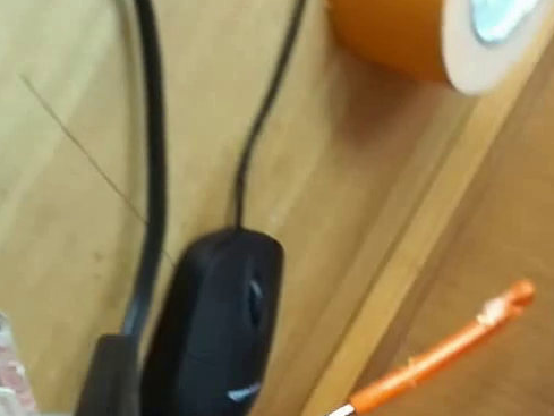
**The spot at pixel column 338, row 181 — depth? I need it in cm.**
Roughly 38.6 cm from the viewpoint.

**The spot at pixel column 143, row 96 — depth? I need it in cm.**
Roughly 25.5 cm from the viewpoint.

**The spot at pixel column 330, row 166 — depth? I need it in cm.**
Roughly 37.4 cm from the viewpoint.

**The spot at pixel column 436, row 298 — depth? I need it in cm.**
Roughly 48.9 cm from the viewpoint.

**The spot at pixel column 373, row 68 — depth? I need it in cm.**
Roughly 37.1 cm from the viewpoint.

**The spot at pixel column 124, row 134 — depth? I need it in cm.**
Roughly 25.4 cm from the viewpoint.

